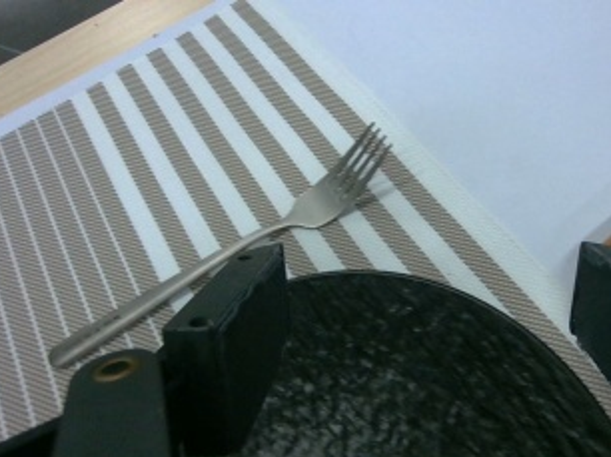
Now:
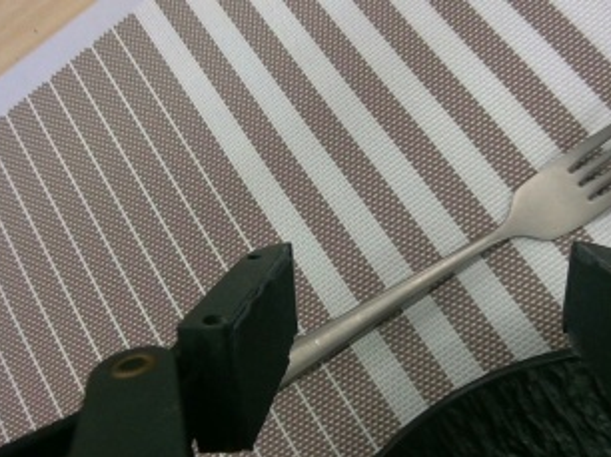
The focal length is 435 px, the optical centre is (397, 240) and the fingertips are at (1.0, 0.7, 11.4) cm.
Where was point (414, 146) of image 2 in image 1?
[231, 165]
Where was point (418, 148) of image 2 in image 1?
[234, 167]
